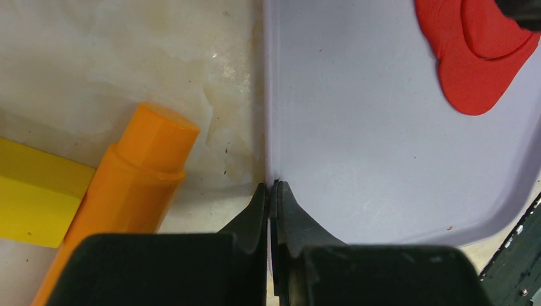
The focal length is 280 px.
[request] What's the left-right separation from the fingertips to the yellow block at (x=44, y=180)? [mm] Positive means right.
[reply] -83
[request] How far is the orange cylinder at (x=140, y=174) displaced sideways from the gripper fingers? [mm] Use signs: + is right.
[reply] -50
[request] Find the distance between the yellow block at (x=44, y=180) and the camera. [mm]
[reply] 98
